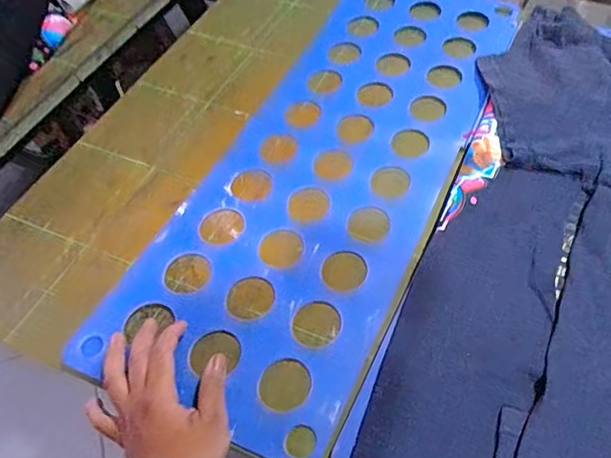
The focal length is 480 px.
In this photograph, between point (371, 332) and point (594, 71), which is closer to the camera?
point (371, 332)

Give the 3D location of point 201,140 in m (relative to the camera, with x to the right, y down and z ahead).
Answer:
(-0.106, -0.092, 0.539)

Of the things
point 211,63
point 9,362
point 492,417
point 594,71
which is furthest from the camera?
point 9,362

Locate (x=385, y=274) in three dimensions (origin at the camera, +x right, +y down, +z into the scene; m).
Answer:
(0.070, 0.040, 0.408)

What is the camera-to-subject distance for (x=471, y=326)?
0.357 meters

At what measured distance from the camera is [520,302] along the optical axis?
1.174 feet

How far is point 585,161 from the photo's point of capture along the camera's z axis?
0.416 metres

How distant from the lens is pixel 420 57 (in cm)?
55.0

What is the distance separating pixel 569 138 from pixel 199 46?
16.99 inches

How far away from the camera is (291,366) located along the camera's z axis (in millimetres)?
379

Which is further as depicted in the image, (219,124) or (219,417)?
(219,124)

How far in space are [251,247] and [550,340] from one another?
0.867ft

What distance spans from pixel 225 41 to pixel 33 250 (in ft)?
1.037

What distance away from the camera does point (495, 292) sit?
36.6 centimetres

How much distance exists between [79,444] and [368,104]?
1426 mm

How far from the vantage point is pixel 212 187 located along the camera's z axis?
0.486m

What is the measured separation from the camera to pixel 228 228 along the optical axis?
1.511 ft

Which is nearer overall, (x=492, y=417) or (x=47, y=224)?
(x=492, y=417)

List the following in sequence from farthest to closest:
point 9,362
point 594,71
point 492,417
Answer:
1. point 9,362
2. point 594,71
3. point 492,417

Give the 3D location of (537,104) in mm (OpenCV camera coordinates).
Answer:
(239, -128, 469)

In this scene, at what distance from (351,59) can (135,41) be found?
30.5 cm

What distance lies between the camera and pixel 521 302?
1.173ft

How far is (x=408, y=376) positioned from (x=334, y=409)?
0.061 metres
